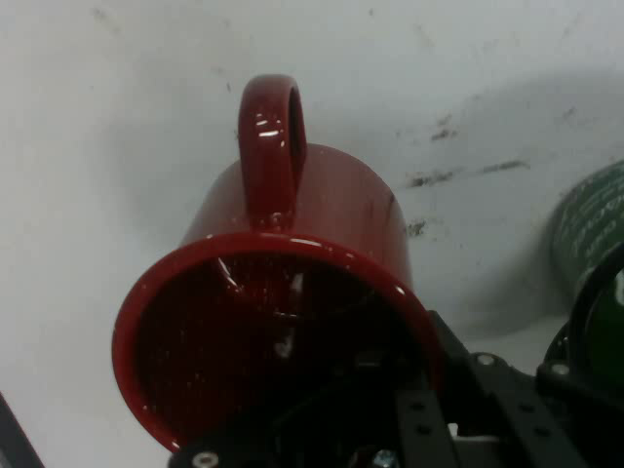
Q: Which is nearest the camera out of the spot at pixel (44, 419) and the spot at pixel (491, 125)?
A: The spot at pixel (491, 125), it seems.
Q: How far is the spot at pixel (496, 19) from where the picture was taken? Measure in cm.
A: That's 23.3 cm.
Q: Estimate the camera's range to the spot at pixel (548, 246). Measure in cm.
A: Close to 26.6 cm.
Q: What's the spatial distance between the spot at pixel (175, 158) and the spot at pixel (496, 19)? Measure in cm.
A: About 15.4 cm.
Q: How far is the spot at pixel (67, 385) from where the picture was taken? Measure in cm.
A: It's 35.3 cm away.
